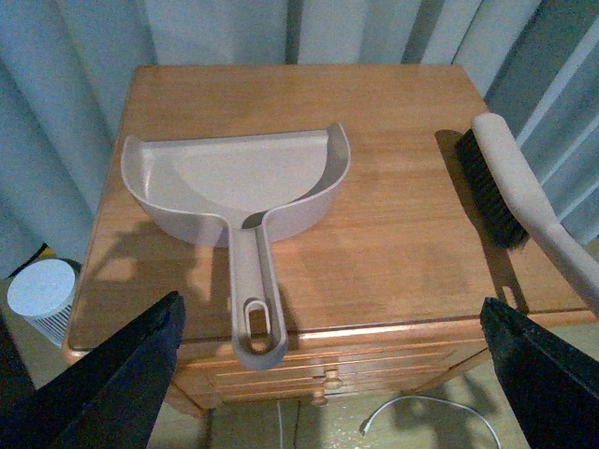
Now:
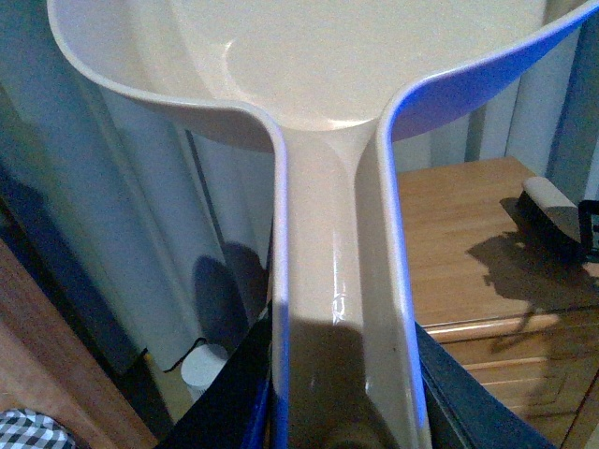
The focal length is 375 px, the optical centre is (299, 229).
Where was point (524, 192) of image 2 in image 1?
[471, 132]
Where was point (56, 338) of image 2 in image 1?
out of view
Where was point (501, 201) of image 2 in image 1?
[437, 133]
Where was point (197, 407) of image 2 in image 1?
on the gripper
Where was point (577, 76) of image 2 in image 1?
out of view
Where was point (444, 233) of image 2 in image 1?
[359, 173]
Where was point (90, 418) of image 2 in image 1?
out of view
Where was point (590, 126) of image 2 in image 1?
[560, 44]
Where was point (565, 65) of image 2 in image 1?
out of view
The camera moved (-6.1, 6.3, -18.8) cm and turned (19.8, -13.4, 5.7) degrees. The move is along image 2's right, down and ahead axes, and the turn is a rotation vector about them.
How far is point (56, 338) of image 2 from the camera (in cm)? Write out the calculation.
In image 1: out of view, so can't triangulate
Depth by eye ≈ 43.0 cm
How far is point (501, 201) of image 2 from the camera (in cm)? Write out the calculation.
In image 1: (437, 133)
Lens distortion: small
Corrected for the turn = (437, 133) rotated by (-19.8, 13.4, -5.7) degrees = (536, 243)
Shift in y = 243 - 201 = 42 px
Pixels from centre = 243 - 229 = 14 px
Depth = (focal length * move down - pixels from centre * move ahead) / shift = (375 * 6.3 - 14 * (-18.8)) / 42 = (2362.5 - (-263.2)) / 42 = 2625.7 / 42 = 62.5 cm
